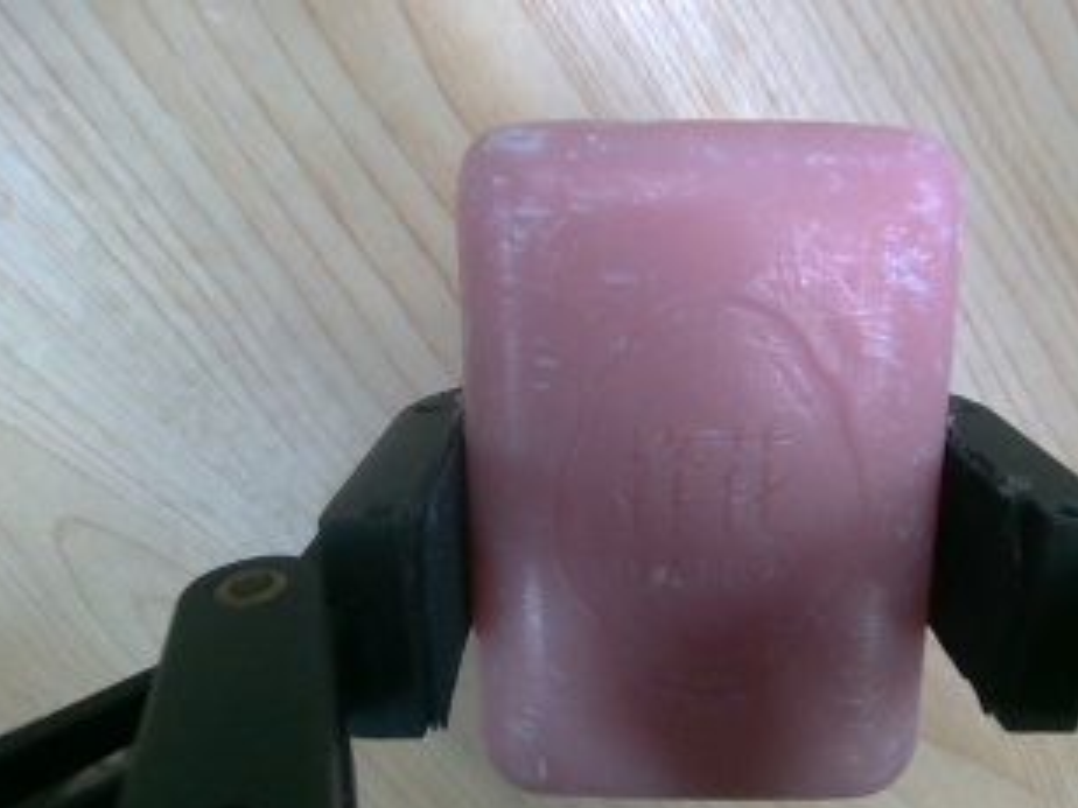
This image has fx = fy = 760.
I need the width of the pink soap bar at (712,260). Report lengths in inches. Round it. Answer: 2
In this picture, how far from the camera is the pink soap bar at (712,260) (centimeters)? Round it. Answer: 7
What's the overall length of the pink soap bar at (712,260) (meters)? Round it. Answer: 0.07
